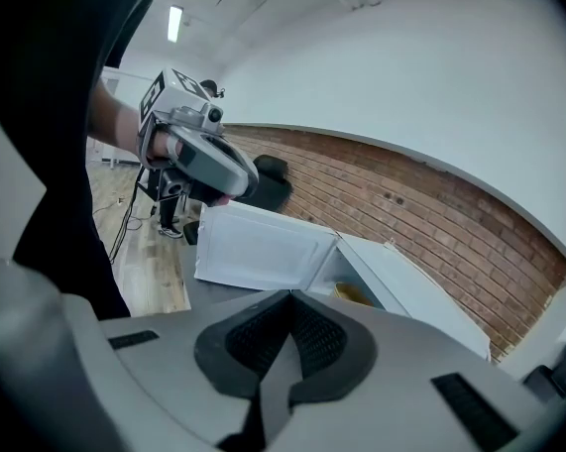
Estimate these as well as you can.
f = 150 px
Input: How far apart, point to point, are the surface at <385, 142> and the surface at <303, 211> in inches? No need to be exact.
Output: 27 inches.
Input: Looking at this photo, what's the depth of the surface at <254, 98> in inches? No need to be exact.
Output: 55 inches.
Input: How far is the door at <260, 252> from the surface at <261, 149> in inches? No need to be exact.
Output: 56 inches.
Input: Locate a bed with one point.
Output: I don't see a bed.
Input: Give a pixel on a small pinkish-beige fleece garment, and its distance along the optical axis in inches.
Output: This photo doesn't show any small pinkish-beige fleece garment.
